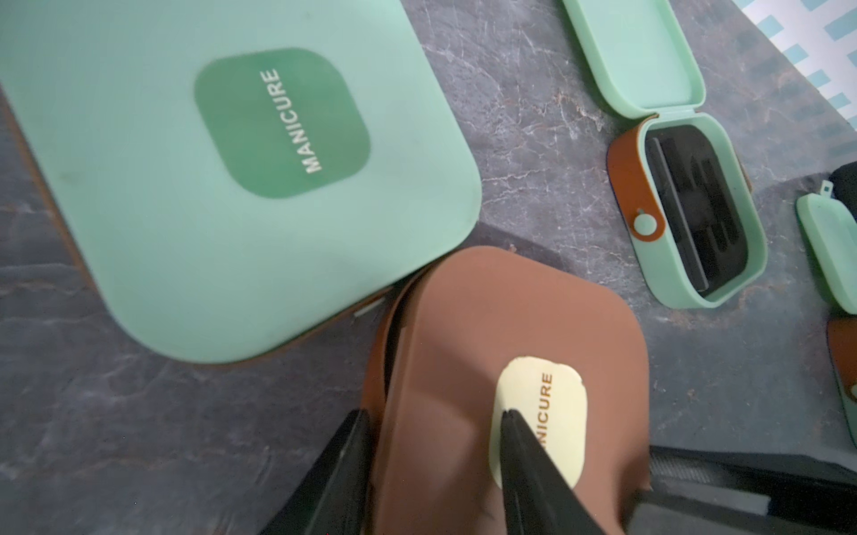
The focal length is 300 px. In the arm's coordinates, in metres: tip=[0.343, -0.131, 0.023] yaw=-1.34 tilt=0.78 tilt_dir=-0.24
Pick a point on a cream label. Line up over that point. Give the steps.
Cream label: pixel (547, 393)
Going straight down, the gripper lands at: (432, 429)
Error right in the image ≈ 0.039 m
Error up in the image ≈ 0.008 m
Image right, in the arm's axes = (cos(yaw), sin(yaw)) = (cos(-1.34), sin(-1.34)) = (0.229, -0.973)
Image up, in the arm's axes = (-sin(yaw), cos(yaw)) = (0.973, 0.229)
Move = error right · image right + error up · image up = 0.039 · (0.229, -0.973) + 0.008 · (0.973, 0.229) = (0.017, -0.036) m
Goal = tip + move = (0.343, -0.131) + (0.017, -0.036) = (0.360, -0.167) m
Length of the move = √(0.017² + (-0.036)²) = 0.040 m
Lined up before the move (within 0.02 m)? 0.040 ≥ 0.02, so no
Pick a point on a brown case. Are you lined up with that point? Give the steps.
Brown case: pixel (463, 315)
Going straight down, the gripper lands at: (432, 429)
Error right in the image ≈ 0.008 m
Error up in the image ≈ 0.033 m
Image right, in the arm's axes = (cos(yaw), sin(yaw)) = (cos(-1.34), sin(-1.34)) = (0.229, -0.973)
Image up, in the arm's axes = (-sin(yaw), cos(yaw)) = (0.973, 0.229)
Move = error right · image right + error up · image up = 0.008 · (0.229, -0.973) + 0.033 · (0.973, 0.229) = (0.034, 0.000) m
Goal = tip + move = (0.343, -0.131) + (0.034, 0.000) = (0.377, -0.131) m
Length of the move = √(0.034² + 0.000²) = 0.034 m
Lined up (within 0.02 m)? 0.034 ≥ 0.02, so no
